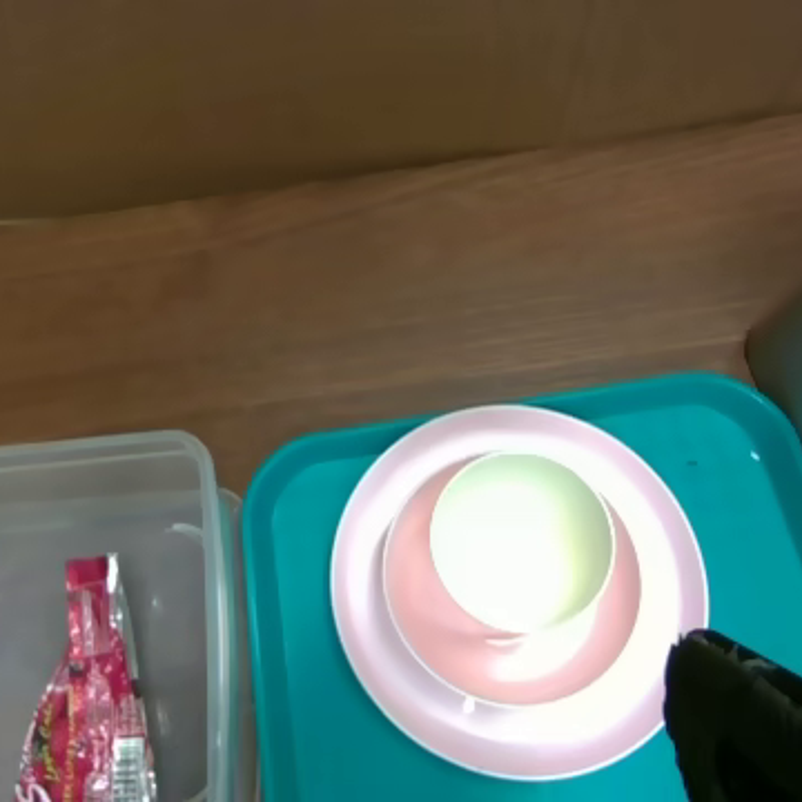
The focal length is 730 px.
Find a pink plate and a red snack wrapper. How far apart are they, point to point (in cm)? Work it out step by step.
Pink plate: pixel (558, 738), depth ≈ 34.2 cm
Red snack wrapper: pixel (87, 760), depth ≈ 35.7 cm
Difference in the image plane ≈ 22.9 cm
Depth difference = 35.7 − 34.2 = 1.5 cm
Total distance = √(difference in the image plane² + depth difference²) = √(22.9² + 1.5²) = 22.9 cm
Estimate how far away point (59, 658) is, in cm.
40.0
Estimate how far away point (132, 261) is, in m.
0.503
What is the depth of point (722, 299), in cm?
43.7
